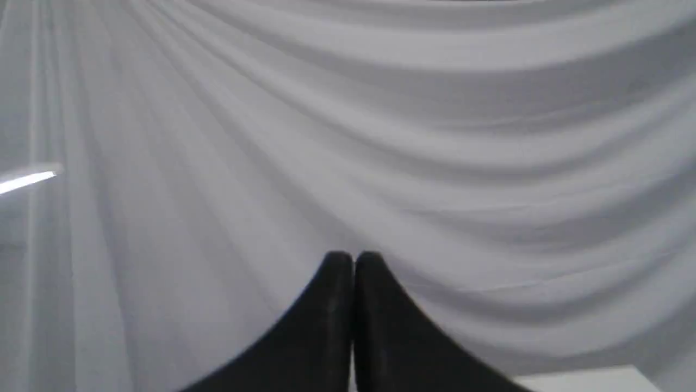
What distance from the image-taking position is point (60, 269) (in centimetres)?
114.7

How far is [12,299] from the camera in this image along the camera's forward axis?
1157mm

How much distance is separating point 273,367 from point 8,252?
1.330m

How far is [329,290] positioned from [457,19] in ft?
2.317

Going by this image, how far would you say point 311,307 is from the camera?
3.59 inches

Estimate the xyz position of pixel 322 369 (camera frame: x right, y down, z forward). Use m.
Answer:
(-0.004, 0.027, 0.067)

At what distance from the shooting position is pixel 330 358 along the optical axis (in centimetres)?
6.9

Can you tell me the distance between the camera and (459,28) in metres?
0.749

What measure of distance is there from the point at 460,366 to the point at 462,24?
0.733m

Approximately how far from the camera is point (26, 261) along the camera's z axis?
1.133 m

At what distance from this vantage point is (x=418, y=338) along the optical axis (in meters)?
0.079

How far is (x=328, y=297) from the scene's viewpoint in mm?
95

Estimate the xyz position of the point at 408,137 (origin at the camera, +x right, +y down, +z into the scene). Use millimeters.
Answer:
(91, -50, 824)

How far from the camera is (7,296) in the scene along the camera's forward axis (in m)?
1.157

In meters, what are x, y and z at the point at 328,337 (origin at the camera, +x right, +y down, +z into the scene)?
(-0.004, 0.027, 0.078)
